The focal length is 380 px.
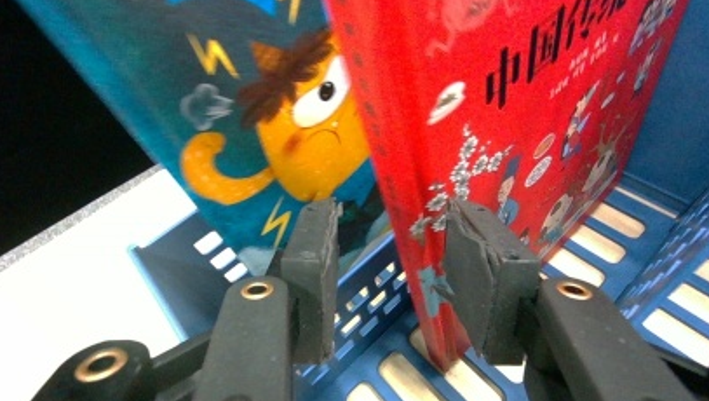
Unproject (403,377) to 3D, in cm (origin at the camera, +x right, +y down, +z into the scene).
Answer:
(2.7, 9.8, 20.8)

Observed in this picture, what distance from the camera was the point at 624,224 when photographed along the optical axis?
0.780 ft

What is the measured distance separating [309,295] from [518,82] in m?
0.068

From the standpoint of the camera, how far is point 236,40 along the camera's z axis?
13.2 centimetres

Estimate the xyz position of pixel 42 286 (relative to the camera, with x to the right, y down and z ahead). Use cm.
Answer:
(-24.4, 6.7, 29.5)

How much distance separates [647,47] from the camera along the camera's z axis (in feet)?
0.535

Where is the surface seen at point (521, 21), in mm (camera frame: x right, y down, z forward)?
(41, -44, 92)

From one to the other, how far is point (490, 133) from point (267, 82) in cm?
9.1

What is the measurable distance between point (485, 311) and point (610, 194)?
229mm

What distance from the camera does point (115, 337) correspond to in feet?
0.844

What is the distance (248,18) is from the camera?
13.1 cm

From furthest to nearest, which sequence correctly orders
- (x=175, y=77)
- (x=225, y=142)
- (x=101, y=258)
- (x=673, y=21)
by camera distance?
(x=101, y=258) → (x=673, y=21) → (x=225, y=142) → (x=175, y=77)

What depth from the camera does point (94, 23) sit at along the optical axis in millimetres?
107

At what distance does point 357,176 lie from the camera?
0.202 meters

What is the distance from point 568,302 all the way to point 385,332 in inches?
6.75

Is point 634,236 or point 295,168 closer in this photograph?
point 295,168

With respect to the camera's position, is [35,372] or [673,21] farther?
[35,372]

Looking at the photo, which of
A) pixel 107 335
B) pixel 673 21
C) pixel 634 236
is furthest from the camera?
pixel 107 335

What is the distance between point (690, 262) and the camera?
8.6 cm

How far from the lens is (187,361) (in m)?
0.065

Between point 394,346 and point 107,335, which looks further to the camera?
point 107,335

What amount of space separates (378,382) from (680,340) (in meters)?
0.159

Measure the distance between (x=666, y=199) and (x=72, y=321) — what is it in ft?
1.345
